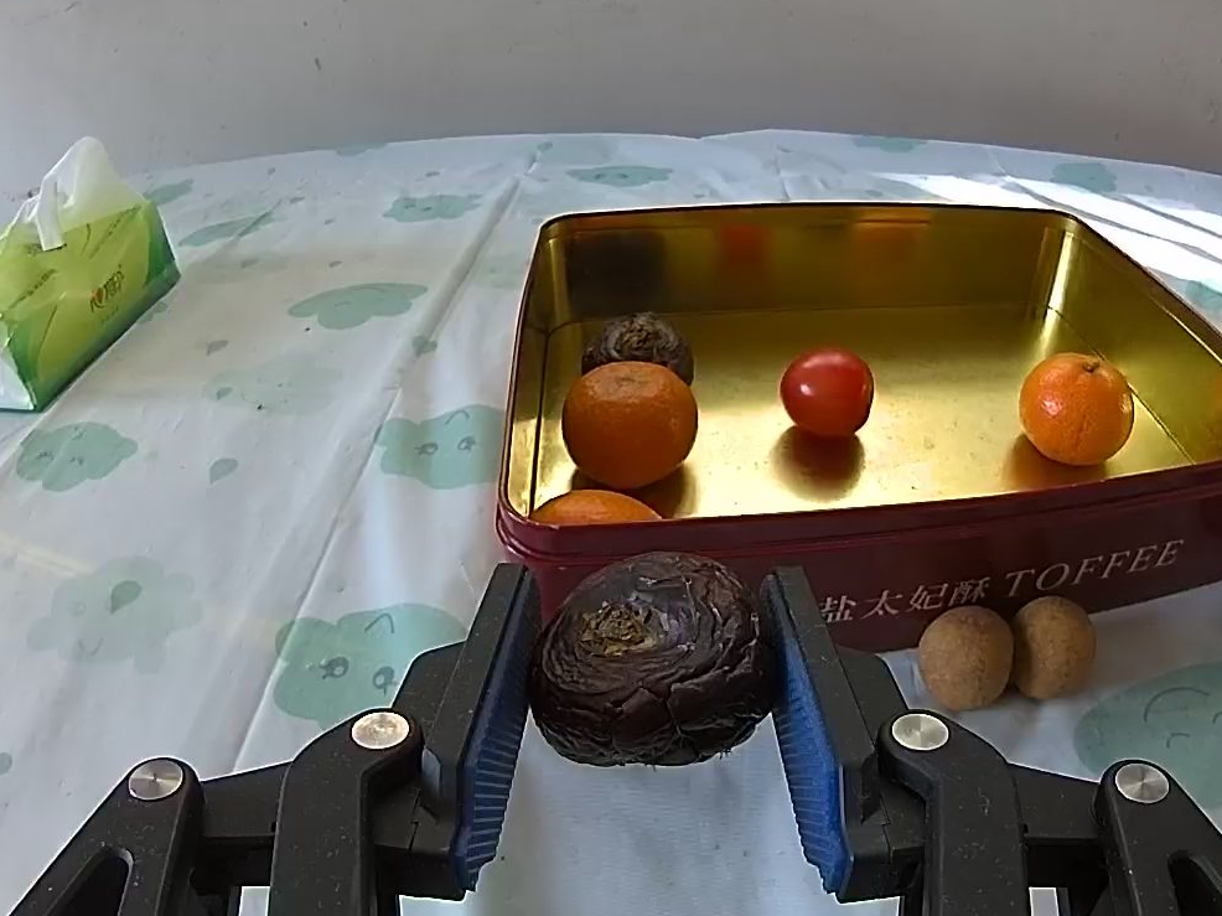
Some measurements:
Split the photo with one vertical cut so the green tissue pack and the dark wrinkled fruit at (658, 663) land in different parts: is the dark wrinkled fruit at (658, 663) in the left or right part?
=> right
Using a heat-style depth colormap where near is light and far is dark, would the green tissue pack or the dark wrinkled fruit at (658, 663) be the lighter patch? Answer the green tissue pack or the dark wrinkled fruit at (658, 663).
=> the dark wrinkled fruit
Which would a lidar pulse from the camera bounce back from later: the red tomato at (824, 389) or the dark wrinkled fruit at (658, 663)?
=> the red tomato
Which piece, right or left, would the green tissue pack land in if the picture were sliced top to bottom at a point between the red tomato at (824, 389) and the green tissue pack?
=> left
Would it be wrong to say the red tomato at (824, 389) is in the left half of the picture?
=> yes
